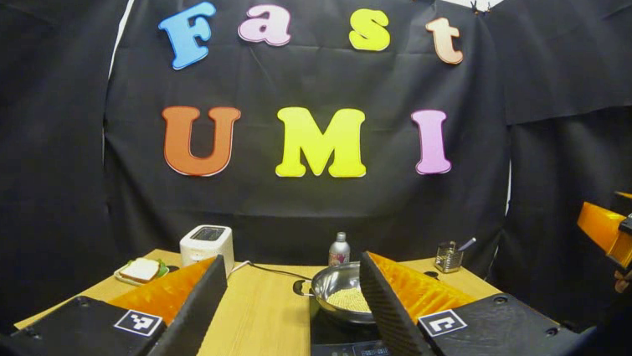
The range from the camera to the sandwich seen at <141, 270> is 610 millimetres.
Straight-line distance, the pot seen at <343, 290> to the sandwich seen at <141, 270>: 560 millimetres.
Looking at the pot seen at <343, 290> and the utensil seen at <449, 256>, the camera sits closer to the pot.
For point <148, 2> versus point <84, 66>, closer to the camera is point <84, 66>.
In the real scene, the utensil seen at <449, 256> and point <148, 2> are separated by 1798 millimetres, point to point.
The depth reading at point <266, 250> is 1024 millimetres.
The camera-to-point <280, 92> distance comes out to 1003 millimetres.
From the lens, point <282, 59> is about 989 millimetres away.
